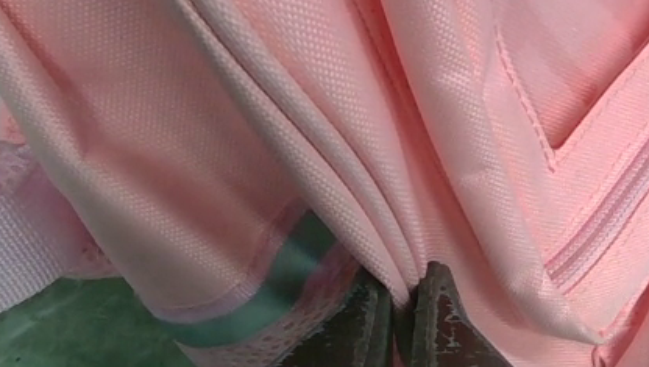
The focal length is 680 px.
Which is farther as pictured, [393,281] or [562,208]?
[562,208]

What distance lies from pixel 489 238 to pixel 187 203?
0.06m

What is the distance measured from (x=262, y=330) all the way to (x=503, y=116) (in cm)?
6.1

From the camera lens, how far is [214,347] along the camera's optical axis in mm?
135

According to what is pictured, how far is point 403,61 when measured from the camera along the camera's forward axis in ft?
0.38

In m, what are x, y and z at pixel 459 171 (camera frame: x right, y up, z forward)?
(0.026, 0.002, 0.125)

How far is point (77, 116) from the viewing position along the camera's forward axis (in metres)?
0.12

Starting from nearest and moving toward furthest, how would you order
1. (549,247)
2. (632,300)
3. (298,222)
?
1. (298,222)
2. (549,247)
3. (632,300)

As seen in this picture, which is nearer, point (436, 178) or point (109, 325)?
point (436, 178)

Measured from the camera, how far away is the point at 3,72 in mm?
119

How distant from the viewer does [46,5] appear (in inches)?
4.68

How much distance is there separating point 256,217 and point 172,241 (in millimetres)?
15

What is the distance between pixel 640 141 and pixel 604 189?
0.02m

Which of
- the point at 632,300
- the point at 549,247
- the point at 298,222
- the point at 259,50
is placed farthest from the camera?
the point at 632,300

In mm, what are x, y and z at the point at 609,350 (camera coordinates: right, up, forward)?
(77, -46, 172)

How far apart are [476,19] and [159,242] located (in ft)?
0.23

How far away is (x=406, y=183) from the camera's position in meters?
0.12

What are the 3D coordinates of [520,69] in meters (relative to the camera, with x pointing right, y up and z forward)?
(0.044, 0.025, 0.145)

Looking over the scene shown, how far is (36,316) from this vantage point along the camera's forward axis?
0.732ft

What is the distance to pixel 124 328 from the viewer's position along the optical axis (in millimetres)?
235

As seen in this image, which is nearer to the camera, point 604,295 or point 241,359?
point 241,359

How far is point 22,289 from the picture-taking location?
20.6 cm
